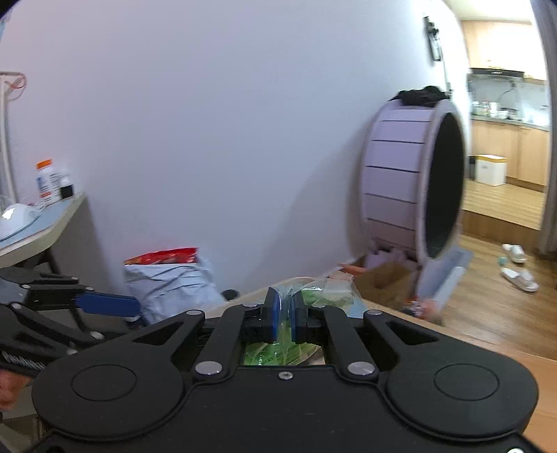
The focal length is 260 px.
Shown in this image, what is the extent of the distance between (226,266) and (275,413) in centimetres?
85.4

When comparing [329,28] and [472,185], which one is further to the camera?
[472,185]

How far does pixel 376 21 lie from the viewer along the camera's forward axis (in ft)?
3.282

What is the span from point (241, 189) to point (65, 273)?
24.45 inches

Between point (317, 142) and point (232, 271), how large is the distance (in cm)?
58.8

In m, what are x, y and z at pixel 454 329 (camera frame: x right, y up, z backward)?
(0.702, -0.406, -0.857)

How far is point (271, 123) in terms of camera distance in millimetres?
832

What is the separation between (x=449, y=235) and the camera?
126.7cm

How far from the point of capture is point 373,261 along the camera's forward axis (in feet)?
3.879

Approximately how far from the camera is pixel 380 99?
1.159 meters

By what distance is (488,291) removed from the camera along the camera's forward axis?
3.287ft

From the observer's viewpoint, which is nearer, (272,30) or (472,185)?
(272,30)

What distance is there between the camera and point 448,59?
5.519 ft

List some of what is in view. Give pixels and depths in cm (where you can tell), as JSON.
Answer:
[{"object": "bag", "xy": [313, 296]}, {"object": "small cardboard box", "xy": [383, 279], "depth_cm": 95.4}]

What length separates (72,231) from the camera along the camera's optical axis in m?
0.527

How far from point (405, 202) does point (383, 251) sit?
339 mm

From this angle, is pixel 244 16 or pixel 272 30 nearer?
pixel 244 16

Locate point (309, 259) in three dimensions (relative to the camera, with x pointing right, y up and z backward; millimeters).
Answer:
(104, -119, -1118)
